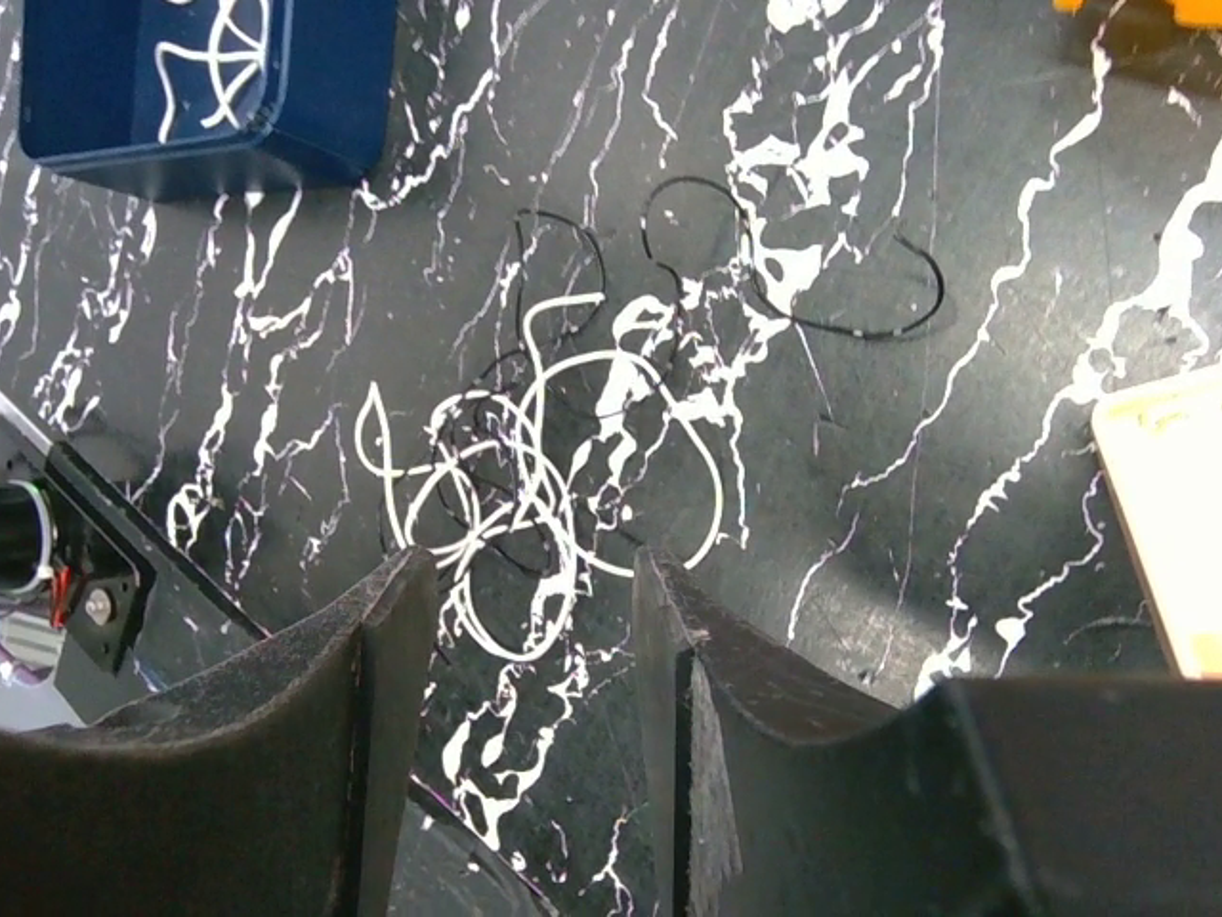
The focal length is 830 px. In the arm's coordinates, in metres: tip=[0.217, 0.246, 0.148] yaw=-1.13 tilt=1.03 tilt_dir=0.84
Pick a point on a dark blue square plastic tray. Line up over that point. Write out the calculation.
Dark blue square plastic tray: pixel (191, 96)
Spot straight below the gripper: (774, 533)
Gap right in the picture ≈ -0.290 m
Gap up in the picture ≈ 0.215 m
Picture right, in the arm's axes = (cos(yaw), sin(yaw)) = (cos(-1.13), sin(-1.13)) = (0.427, -0.904)
Picture up, in the arm's axes = (-sin(yaw), cos(yaw)) = (0.904, 0.427)
Move = gap right · picture right + gap up · picture up = -0.290 · (0.427, -0.904) + 0.215 · (0.904, 0.427) = (0.071, 0.354) m
New position = tip + move = (0.217, 0.246) + (0.071, 0.354) = (0.288, 0.600) m
Distance to move = √(0.071² + 0.354²) = 0.361 m
Lined up already (within 0.02 m)? 0.361 ≥ 0.02, so no
